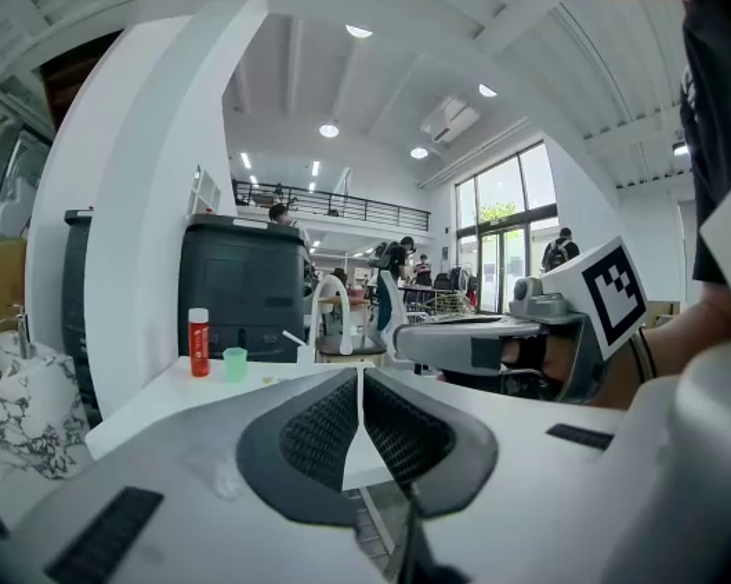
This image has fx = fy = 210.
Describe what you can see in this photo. A gripper with dark textured fingers points across a white table towards a large, bright room with a high white ceiling. A few small items stand on the table near a curved white faucet, and a person's arm and another device with a black-and-white marker are on the right. Several people, an upper level with a railing and tall windows are in the background.
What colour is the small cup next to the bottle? Light green
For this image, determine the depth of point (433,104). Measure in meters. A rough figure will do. Approximately 3.8 m.
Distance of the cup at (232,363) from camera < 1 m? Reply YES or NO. YES
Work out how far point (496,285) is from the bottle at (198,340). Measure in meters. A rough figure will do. ~6.3 m
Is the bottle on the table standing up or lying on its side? The bottle is standing upright.
